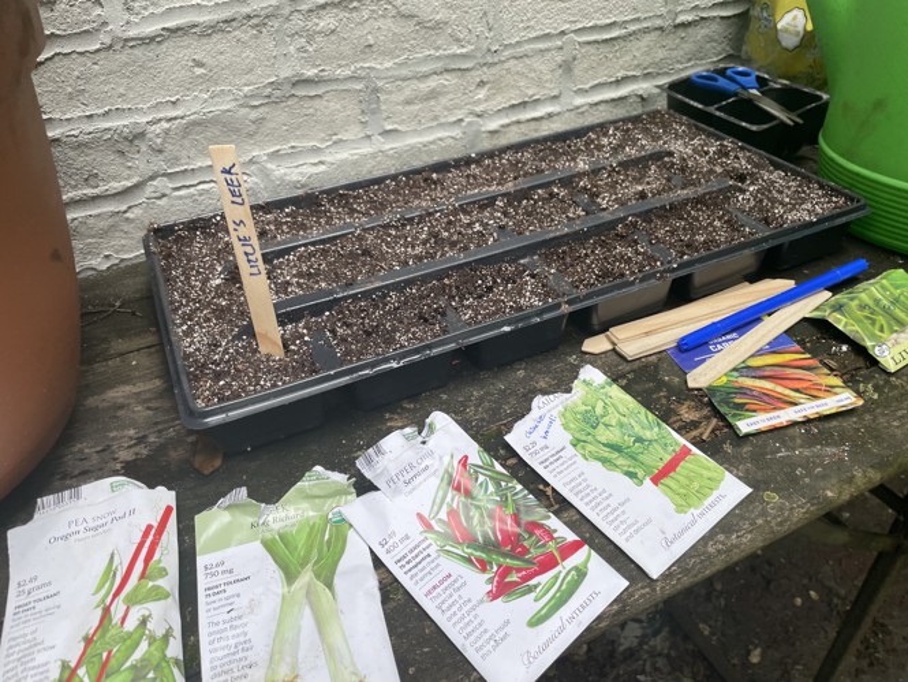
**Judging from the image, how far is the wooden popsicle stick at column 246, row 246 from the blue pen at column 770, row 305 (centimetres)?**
34.4 cm

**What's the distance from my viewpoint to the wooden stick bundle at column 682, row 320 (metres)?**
0.617 m

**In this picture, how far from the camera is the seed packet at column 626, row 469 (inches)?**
20.8 in

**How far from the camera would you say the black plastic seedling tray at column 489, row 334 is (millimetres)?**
568 mm

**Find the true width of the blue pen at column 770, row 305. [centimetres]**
0.9 cm

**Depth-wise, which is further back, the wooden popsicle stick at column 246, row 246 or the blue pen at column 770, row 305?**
the blue pen

